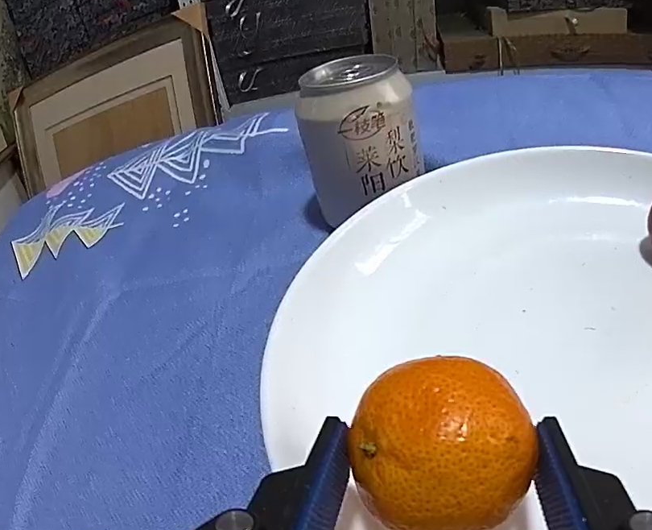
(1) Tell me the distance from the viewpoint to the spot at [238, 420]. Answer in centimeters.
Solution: Approximately 19.6 centimeters
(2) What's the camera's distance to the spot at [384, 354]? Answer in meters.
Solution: Approximately 0.190 meters
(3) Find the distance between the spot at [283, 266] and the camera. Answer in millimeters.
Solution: Approximately 274 millimeters
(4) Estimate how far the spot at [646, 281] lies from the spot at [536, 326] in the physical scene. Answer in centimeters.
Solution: Approximately 6.0 centimeters
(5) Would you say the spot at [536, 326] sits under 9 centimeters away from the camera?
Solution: No
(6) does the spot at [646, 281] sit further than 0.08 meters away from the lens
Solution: Yes
